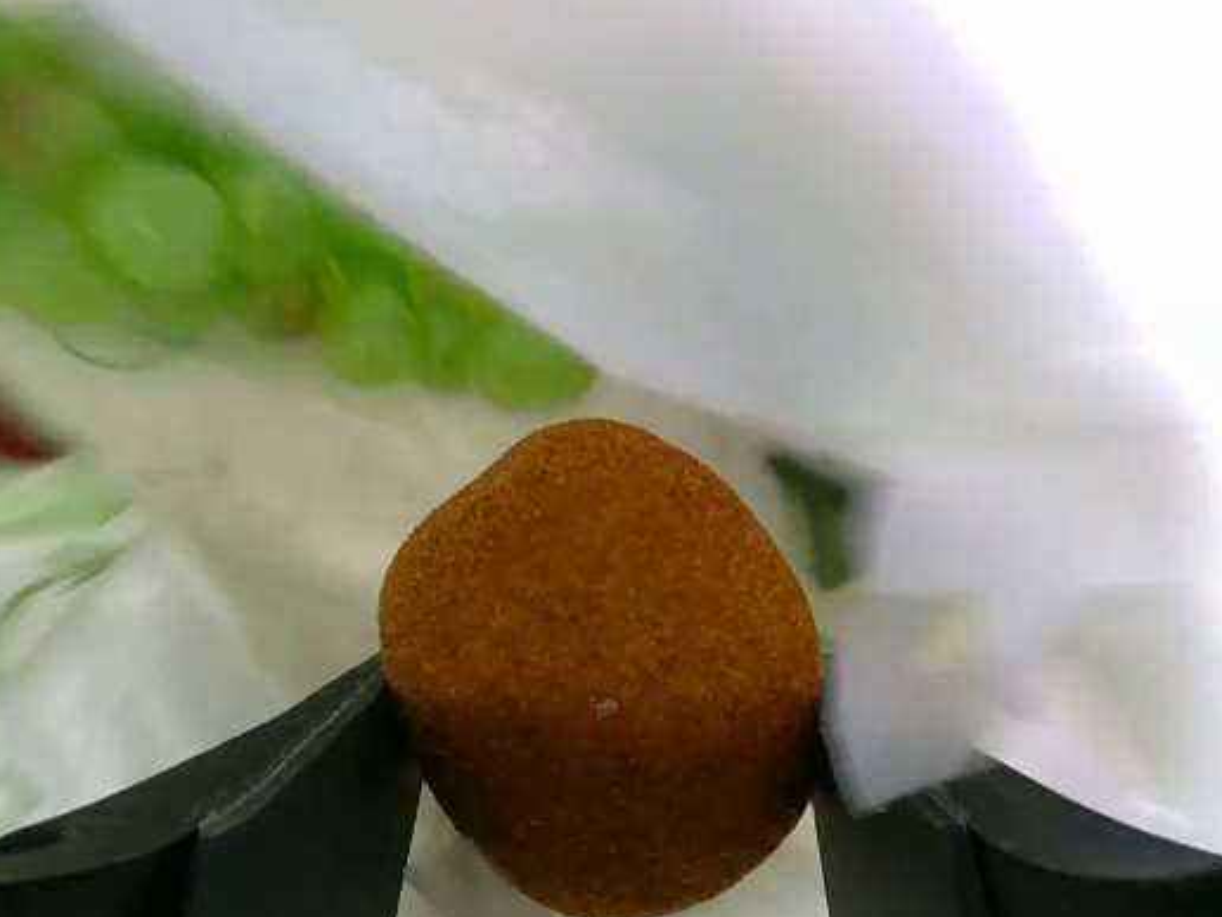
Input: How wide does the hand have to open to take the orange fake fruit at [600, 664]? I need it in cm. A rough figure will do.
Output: 5 cm
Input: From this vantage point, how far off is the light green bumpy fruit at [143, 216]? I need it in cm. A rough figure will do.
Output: 13 cm
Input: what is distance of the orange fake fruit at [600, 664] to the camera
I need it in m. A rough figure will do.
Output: 0.10 m
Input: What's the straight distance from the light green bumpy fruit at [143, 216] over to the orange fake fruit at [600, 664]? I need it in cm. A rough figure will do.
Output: 10 cm
